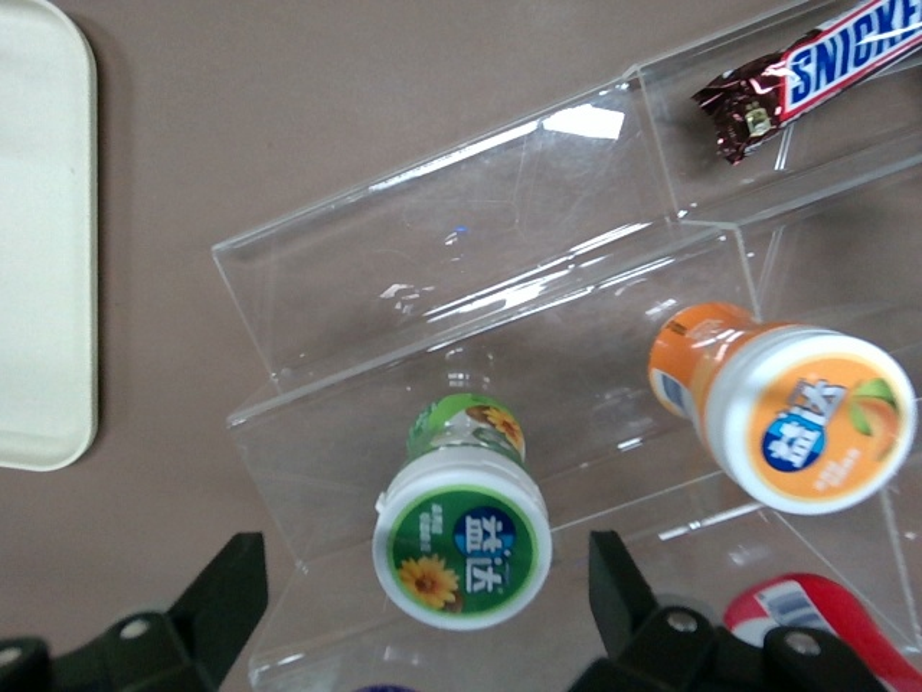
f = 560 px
* **fingertip plane to the green gum at (x=464, y=531) (mm):** 10
* **sideways alignment to the green gum at (x=464, y=531) (mm; count right as positive):** +9
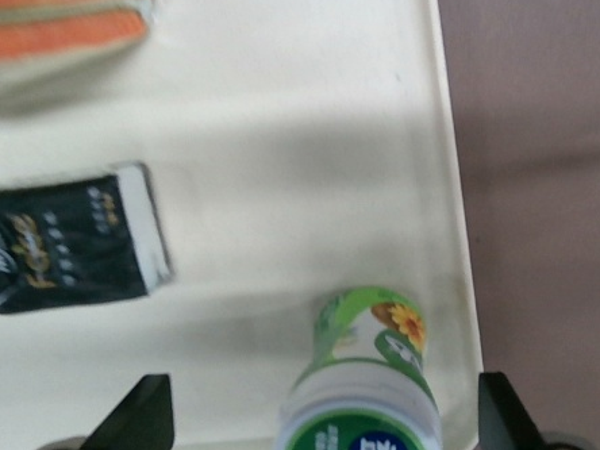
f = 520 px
* **fingertip plane to the cream tray at (x=330, y=79) (mm):** 69
* **sideways alignment to the green gum at (x=362, y=415) (mm; positive means right):** +10
